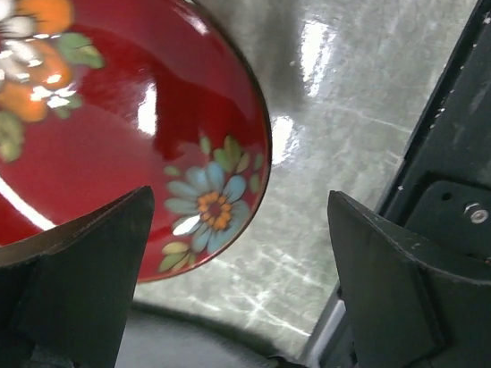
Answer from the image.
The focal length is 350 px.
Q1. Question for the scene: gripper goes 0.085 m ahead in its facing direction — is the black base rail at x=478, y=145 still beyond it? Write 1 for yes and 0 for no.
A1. 0

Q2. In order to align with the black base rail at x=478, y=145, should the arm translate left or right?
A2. Hmm, right.

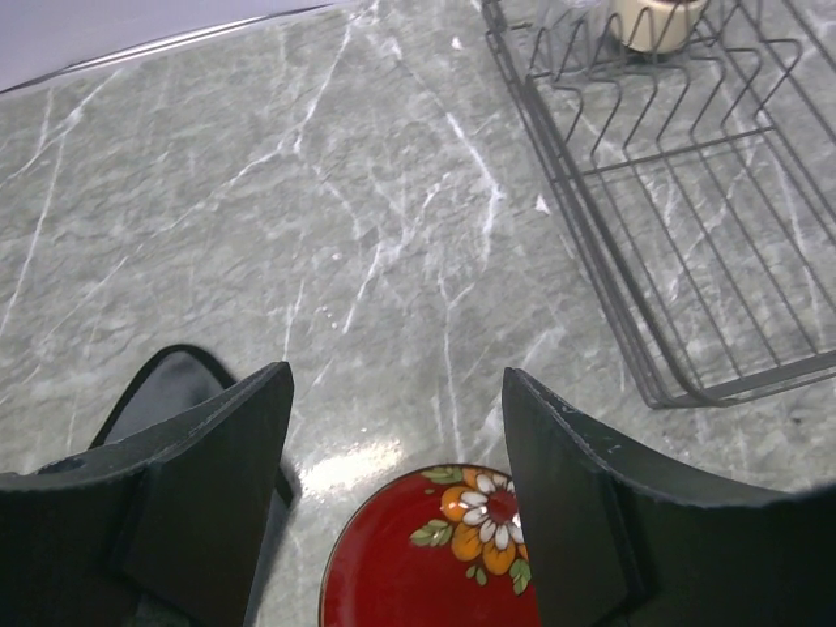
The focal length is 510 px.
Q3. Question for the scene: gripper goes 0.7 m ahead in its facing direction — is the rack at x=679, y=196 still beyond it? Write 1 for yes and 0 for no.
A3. 0

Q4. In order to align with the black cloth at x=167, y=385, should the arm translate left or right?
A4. Hmm, left.

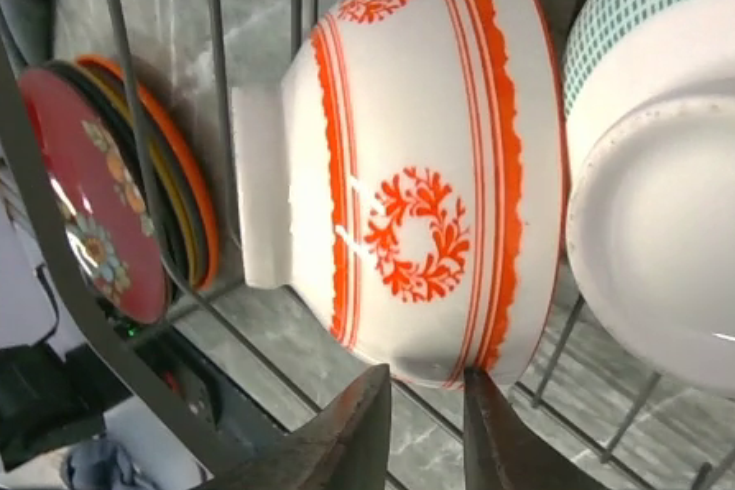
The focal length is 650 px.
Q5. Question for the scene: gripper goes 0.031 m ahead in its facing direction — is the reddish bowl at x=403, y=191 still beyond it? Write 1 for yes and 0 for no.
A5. 0

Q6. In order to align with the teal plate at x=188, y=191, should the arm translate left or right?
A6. Hmm, left.

